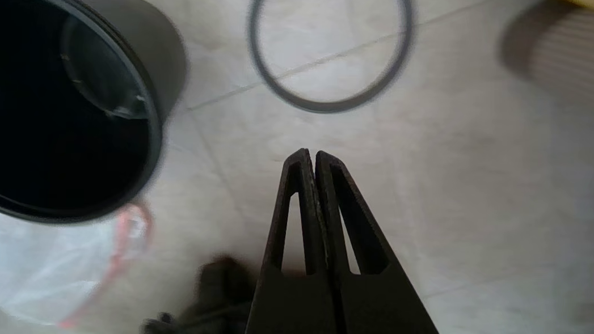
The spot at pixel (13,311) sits 66.1 centimetres from the camera.
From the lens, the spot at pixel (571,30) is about 46.2 centimetres away.
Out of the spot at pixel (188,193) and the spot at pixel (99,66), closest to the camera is the spot at pixel (99,66).
